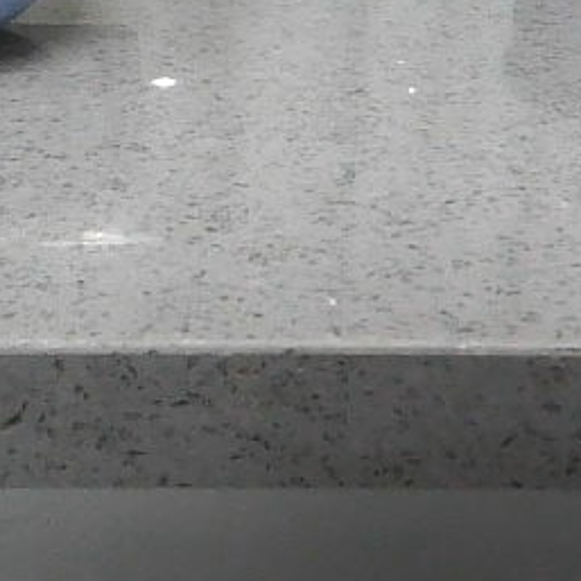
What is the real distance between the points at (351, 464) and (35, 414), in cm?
7.2
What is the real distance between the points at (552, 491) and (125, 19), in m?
0.393
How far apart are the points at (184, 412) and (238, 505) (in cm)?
4.7
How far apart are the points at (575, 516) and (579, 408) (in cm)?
5.2
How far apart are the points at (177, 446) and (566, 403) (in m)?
0.089
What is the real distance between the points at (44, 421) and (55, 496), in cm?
4.3
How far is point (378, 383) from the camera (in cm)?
24.7
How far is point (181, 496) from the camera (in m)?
0.283
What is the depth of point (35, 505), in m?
0.284
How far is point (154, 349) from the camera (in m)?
0.244
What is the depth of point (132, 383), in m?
0.246
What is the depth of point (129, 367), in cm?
24.4
